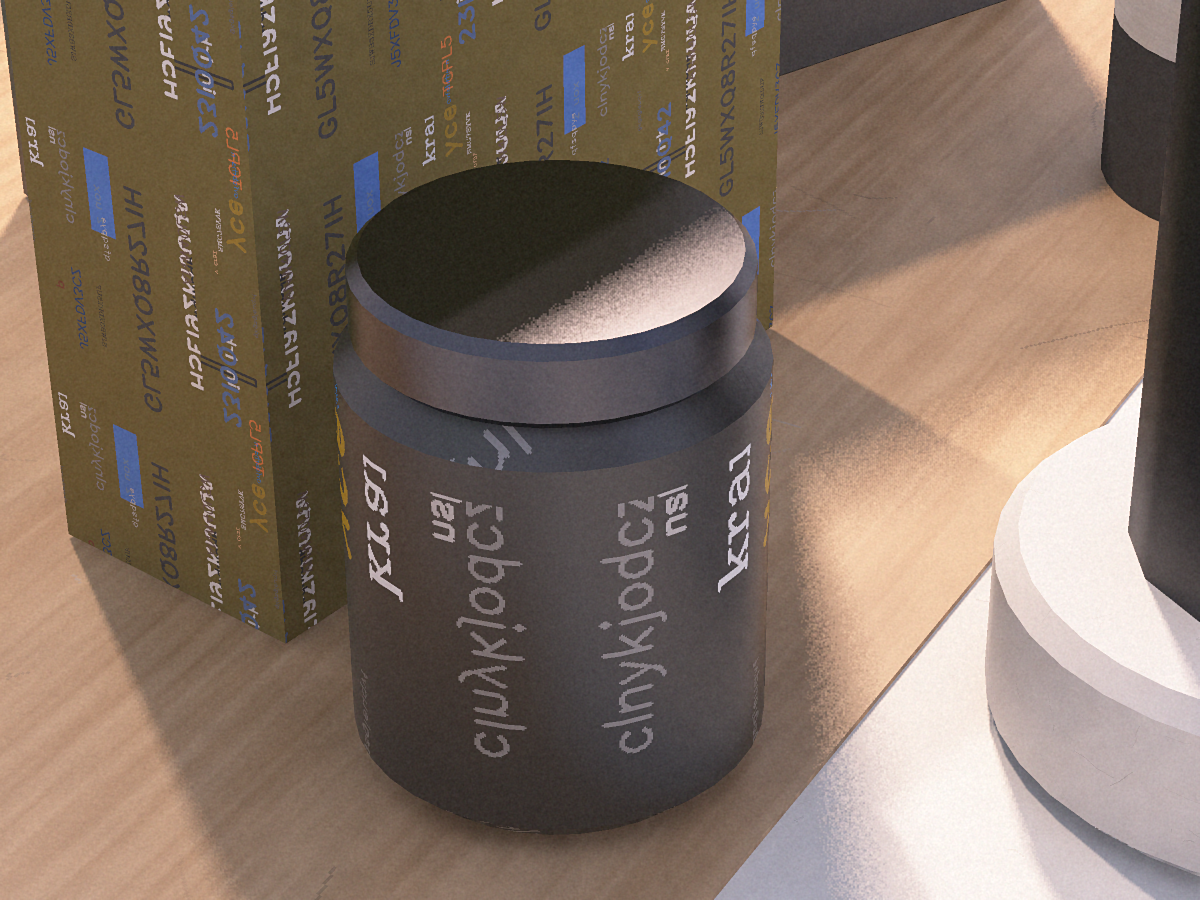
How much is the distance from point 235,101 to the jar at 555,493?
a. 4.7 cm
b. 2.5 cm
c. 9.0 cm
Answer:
c. 9.0 cm
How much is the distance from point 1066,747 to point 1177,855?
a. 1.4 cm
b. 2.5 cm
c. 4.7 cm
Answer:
b. 2.5 cm
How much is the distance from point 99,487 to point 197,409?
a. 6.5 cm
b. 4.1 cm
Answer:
b. 4.1 cm
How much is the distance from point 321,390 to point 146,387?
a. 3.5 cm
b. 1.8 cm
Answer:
a. 3.5 cm
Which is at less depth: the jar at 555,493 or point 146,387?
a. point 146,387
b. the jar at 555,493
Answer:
b. the jar at 555,493
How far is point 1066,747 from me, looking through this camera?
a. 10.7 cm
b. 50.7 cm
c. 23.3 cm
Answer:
b. 50.7 cm
